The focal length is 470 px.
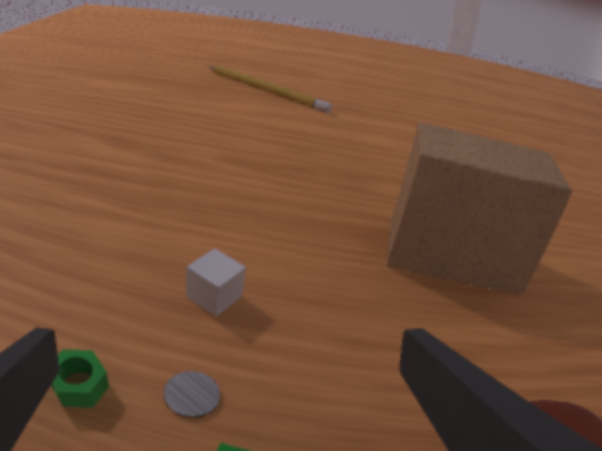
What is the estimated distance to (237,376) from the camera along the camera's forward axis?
0.563 ft

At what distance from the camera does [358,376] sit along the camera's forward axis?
18.1 cm

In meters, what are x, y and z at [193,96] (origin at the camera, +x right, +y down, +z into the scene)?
(-0.095, -0.114, 0.396)

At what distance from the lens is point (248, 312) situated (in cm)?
20.0

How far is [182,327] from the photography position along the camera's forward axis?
0.612 ft

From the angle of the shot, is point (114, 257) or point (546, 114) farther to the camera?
point (546, 114)

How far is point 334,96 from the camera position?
447mm

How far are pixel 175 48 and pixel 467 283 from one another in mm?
441

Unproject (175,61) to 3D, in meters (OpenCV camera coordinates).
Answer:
(-0.136, -0.178, 0.475)

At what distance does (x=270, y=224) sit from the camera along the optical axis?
0.26 meters

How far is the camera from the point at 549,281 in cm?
24.7

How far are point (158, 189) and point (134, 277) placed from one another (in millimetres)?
77

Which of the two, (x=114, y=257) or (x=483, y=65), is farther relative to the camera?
(x=483, y=65)

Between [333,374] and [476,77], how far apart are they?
55.2 cm

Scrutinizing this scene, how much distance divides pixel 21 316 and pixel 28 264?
0.110 feet

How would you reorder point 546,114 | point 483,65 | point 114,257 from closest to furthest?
point 114,257 < point 546,114 < point 483,65

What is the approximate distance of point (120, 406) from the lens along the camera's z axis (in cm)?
15.0

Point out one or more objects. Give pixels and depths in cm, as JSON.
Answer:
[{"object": "pen", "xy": [272, 88], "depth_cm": 42.1}, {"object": "box", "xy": [476, 209], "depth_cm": 21.3}, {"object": "cube", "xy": [215, 281], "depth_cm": 18.7}, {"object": "coin", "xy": [191, 395], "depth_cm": 15.9}, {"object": "nut", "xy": [83, 365], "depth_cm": 15.4}]
